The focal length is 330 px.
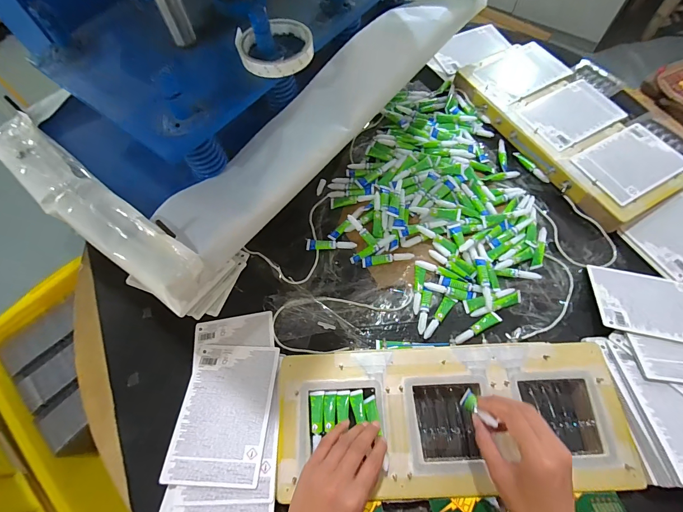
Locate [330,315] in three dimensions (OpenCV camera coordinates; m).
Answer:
(-0.017, 0.093, 0.503)

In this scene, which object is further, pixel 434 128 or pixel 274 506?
pixel 434 128

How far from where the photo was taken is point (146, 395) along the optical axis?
1.499 ft

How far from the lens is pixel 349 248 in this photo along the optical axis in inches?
21.53

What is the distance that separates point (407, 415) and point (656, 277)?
1.480 ft

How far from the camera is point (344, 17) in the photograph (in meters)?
0.455

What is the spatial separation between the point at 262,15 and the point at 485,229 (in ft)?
1.397

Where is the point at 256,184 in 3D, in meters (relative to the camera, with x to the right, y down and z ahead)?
(-0.107, -0.089, 0.421)

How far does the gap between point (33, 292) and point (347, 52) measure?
0.847 meters

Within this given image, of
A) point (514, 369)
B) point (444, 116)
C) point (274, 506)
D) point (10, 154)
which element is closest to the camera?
point (274, 506)

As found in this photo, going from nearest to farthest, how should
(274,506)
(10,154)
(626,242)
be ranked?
(274,506) < (10,154) < (626,242)

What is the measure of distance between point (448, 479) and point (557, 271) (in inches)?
13.99

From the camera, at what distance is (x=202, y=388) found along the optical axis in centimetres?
43.8

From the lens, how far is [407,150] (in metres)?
0.613

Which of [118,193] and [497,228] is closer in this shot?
[118,193]

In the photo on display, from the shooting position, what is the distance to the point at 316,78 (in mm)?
452

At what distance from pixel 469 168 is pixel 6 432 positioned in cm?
102.2

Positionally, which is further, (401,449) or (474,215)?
(474,215)

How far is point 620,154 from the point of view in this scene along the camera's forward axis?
570 millimetres

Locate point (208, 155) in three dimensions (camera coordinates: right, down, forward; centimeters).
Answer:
(-16.1, -12.1, 40.8)

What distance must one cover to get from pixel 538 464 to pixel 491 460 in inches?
1.90

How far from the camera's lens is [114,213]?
1.292 feet

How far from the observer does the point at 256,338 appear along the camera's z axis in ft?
1.578
